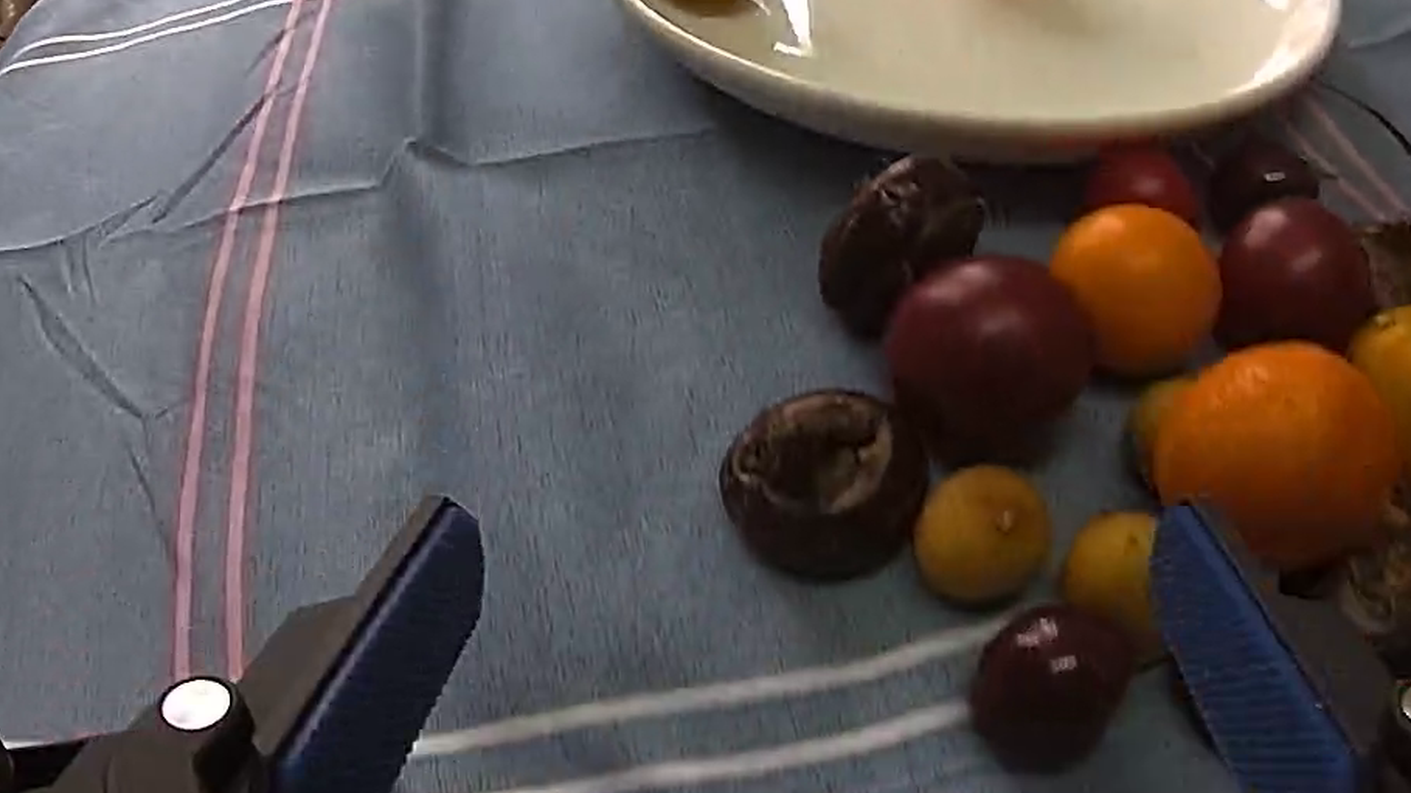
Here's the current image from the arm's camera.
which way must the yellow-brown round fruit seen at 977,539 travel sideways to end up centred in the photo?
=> left
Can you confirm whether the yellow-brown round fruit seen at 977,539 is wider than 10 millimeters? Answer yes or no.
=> yes
